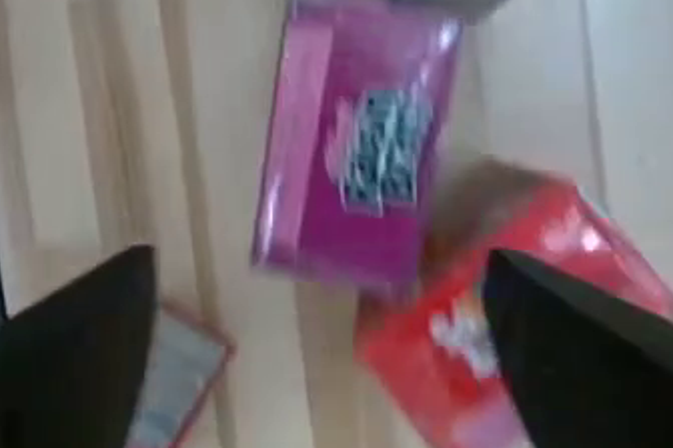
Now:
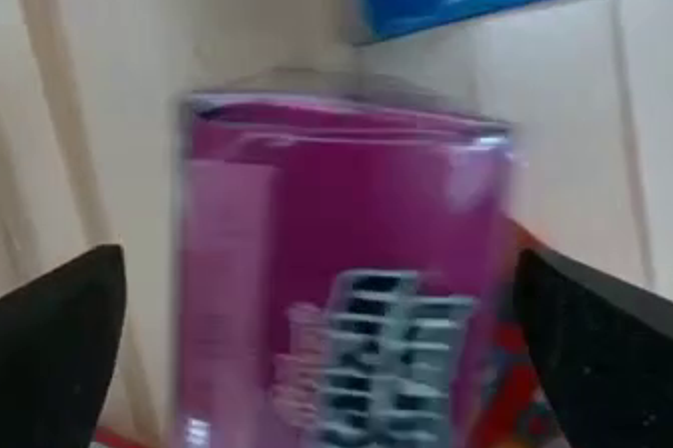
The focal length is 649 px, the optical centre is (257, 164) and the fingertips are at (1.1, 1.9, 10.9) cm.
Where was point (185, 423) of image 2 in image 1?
[270, 179]
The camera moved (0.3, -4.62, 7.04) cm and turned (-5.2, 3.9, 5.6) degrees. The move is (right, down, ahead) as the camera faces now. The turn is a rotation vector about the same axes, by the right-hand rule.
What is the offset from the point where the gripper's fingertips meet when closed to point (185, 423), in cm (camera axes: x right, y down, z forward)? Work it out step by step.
In image 1: (270, 179)
Lens distortion: small
Without the rotation = (270, 179) rotated by (5.2, -3.9, -5.6) degrees = (224, 121)
Disparity in y = 121 − 423 = -302 px
Pixels from centre = 121 − 164 = -43 px
Depth = (focal length × move down − pixels from centre × move ahead) / disparity = (649 × (-4.62) − (-43) × 7.04) / (-302) = (-2998.38 − (-302.72)) / (-302) = -2695.66 / (-302) = 8.9 cm
Right of the camera = (x − centre x) × depth / focal length = (185 − 257) × 8.9 / 649 = -1.0 cm
Down from the camera = (y − centre y) × depth / focal length = (423 − 164) × 8.9 / 649 = 3.6 cm
From the fingertips = (right, down, depth) − fingertips = (-1.0, 3.6, 8.9) − (1.1, 1.9, 10.9) = (-2.1, 1.7, -2.0) cm
Would the fingertips close on that exact spot? maybe
